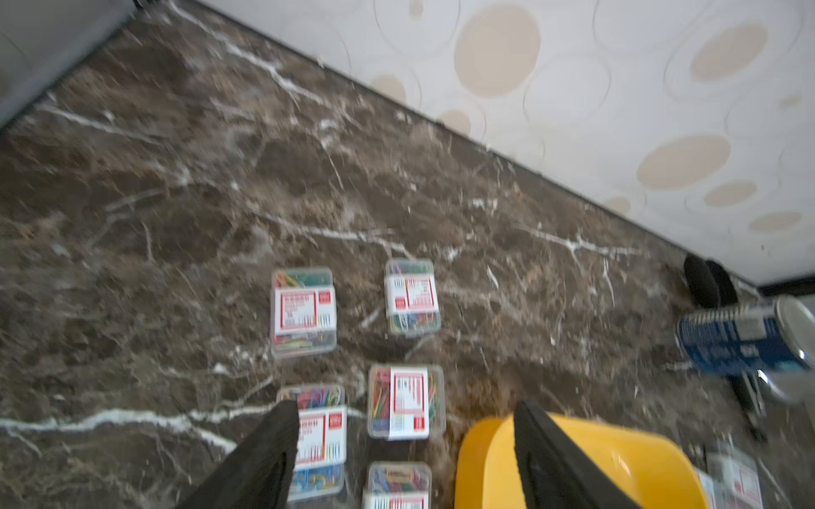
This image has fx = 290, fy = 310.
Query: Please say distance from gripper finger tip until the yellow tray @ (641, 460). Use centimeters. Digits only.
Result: 36.6
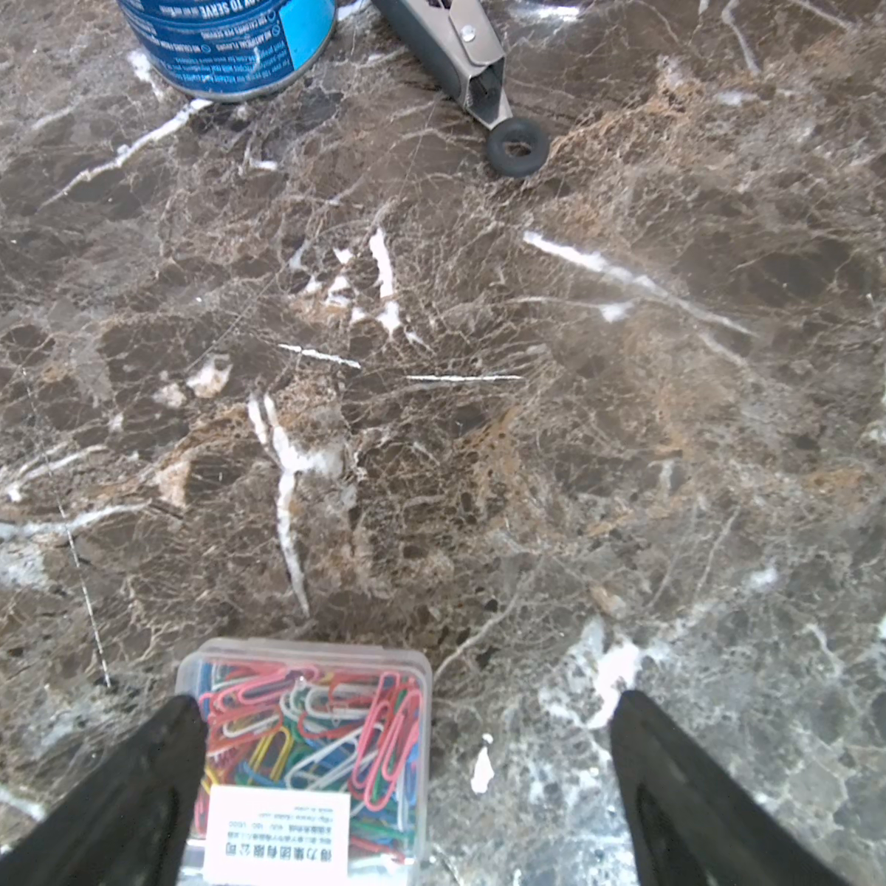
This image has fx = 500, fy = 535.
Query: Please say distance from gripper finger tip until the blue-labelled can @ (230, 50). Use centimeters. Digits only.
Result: 21.4
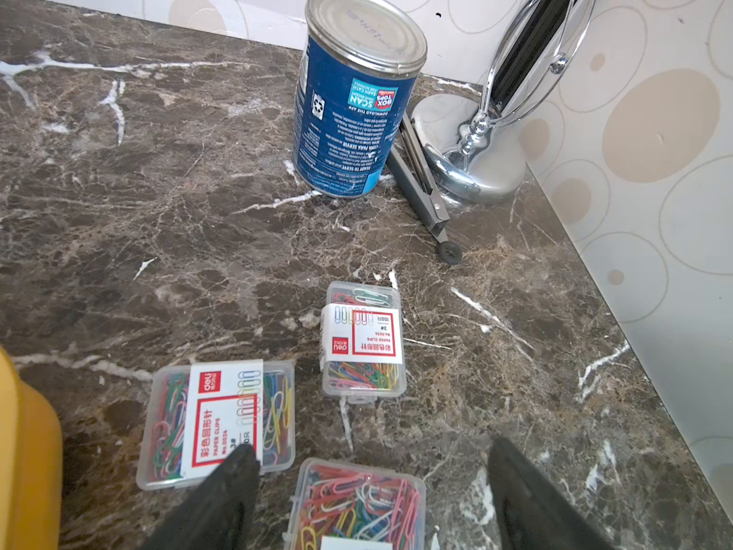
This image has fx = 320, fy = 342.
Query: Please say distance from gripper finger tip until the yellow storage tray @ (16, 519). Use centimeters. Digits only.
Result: 11.6
